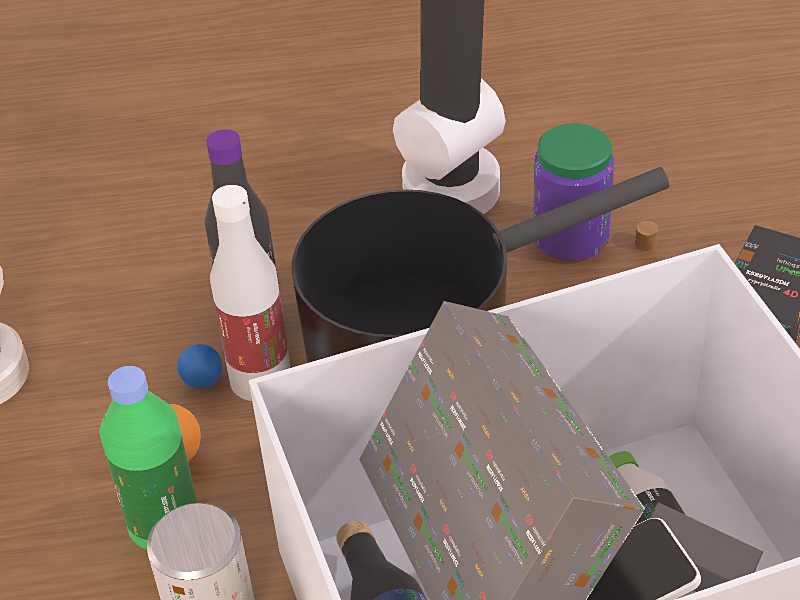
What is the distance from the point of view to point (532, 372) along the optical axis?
107.7 centimetres

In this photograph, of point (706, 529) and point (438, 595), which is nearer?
point (438, 595)

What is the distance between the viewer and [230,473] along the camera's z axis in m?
1.35

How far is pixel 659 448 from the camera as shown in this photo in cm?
134.5

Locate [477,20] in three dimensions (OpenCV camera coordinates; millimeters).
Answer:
(75, -269, 1429)

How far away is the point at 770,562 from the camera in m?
1.25

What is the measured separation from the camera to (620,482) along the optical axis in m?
0.99

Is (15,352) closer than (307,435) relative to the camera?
No

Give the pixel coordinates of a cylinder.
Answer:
[646,235]

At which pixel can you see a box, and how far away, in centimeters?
(495, 470), 101.8 centimeters

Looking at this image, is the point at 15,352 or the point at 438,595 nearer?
the point at 438,595

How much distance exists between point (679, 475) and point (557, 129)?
376 mm

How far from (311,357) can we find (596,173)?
0.33m

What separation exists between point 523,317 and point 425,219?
0.30 metres

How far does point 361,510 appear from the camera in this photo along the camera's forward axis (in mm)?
1282

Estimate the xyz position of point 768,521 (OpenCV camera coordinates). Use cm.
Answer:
(31.2, 18.8, 126.1)

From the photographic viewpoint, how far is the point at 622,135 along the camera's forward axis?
1.67 m

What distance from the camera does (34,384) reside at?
144.4 cm

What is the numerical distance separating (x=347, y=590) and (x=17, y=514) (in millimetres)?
313
